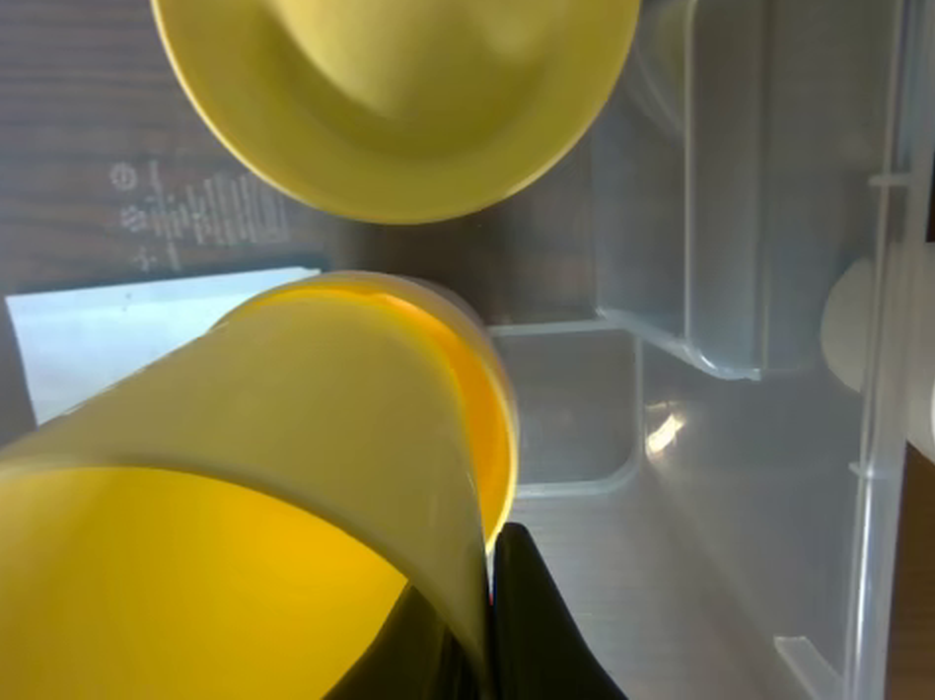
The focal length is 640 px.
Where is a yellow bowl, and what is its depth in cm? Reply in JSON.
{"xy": [399, 99], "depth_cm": 20.4}
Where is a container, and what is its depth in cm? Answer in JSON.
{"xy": [44, 184], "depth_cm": 23.1}
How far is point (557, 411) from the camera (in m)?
0.250
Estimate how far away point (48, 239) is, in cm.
23.6
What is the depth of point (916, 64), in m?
0.209
